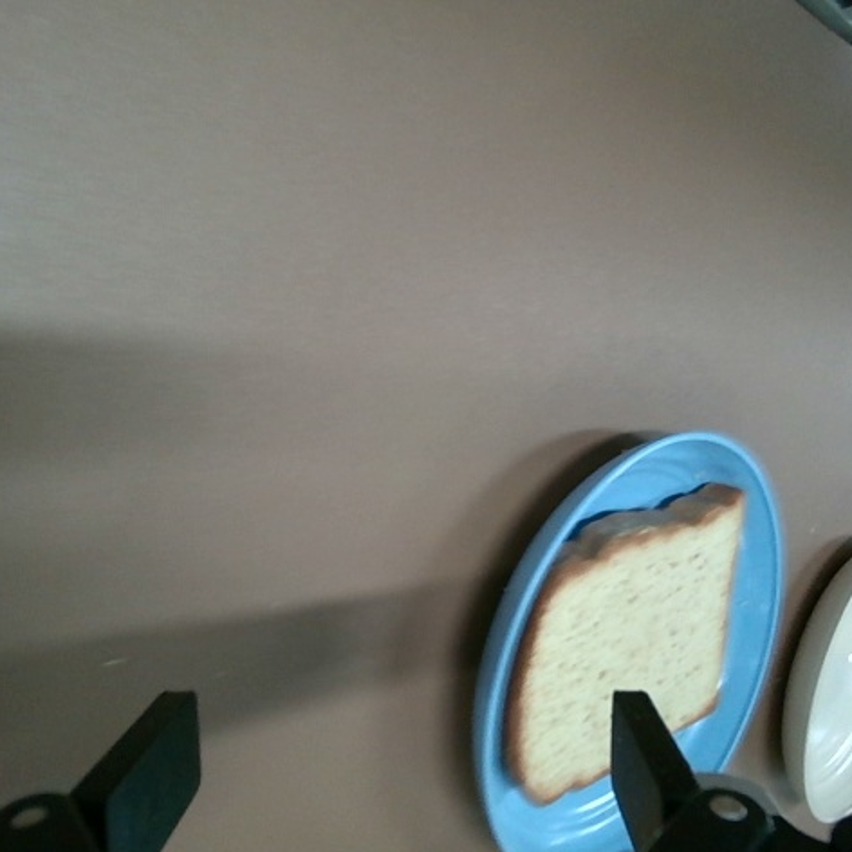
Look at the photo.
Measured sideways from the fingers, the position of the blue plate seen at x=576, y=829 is 66 mm right.
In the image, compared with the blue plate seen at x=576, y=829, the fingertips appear higher.
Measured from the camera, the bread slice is 285 mm away.
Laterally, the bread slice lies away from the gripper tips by 84 mm right.
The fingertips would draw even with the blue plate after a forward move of 134 mm.
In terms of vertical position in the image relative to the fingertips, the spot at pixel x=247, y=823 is further down.
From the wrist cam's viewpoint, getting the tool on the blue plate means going down.
